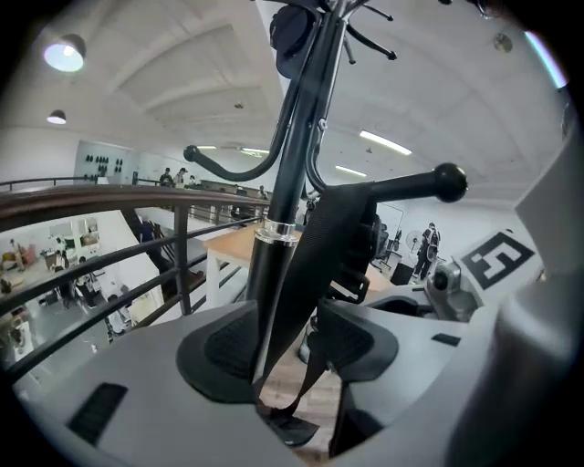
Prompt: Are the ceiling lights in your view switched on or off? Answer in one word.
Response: On

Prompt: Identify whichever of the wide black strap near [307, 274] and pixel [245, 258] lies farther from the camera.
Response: pixel [245, 258]

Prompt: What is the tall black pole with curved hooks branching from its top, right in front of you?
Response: A coat rack

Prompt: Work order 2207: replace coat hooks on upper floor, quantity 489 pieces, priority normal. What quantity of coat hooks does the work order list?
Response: 489 pieces

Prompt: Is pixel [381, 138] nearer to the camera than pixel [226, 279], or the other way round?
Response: pixel [226, 279]

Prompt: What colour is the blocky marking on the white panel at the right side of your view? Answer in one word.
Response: Black

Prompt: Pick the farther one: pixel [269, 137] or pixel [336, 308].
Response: pixel [269, 137]

